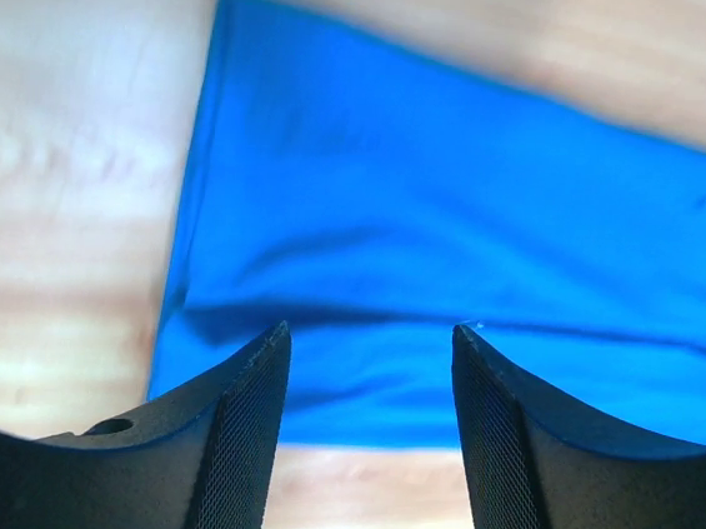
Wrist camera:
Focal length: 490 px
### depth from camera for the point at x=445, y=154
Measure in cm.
Maybe 21.0 cm.

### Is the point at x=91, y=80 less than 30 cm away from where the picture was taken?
yes

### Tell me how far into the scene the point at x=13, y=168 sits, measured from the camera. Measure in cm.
About 18.4 cm from the camera.

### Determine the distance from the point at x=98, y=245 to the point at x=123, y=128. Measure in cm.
Estimated: 5.3 cm.

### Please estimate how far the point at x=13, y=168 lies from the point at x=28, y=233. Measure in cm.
Close to 2.7 cm.

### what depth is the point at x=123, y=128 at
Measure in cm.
Around 18.4 cm.

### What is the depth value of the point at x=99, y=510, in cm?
I'd say 5.2 cm.

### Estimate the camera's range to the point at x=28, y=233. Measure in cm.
19.8 cm, roughly.

